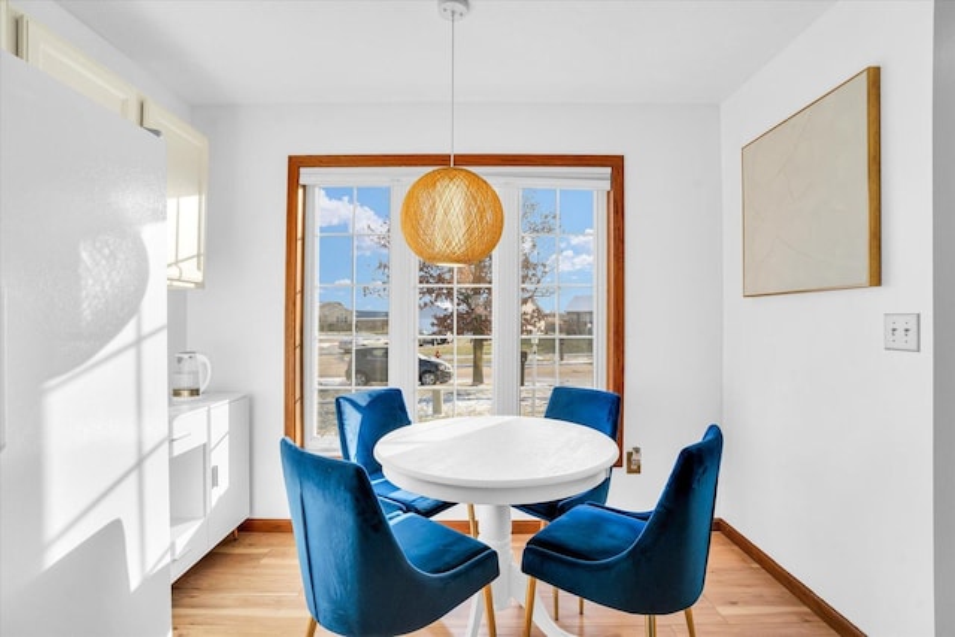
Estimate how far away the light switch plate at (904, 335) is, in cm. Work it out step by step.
Edge pixels: (902, 313), (902, 351)
Actual size ≈ 12.3 cm
Apparent size = 351 − 313 = 38 px
Focal length ≈ 530 px
Distance = focal length × actual size / apparent size = 530 × 12.3 / 38 = 171.6 cm
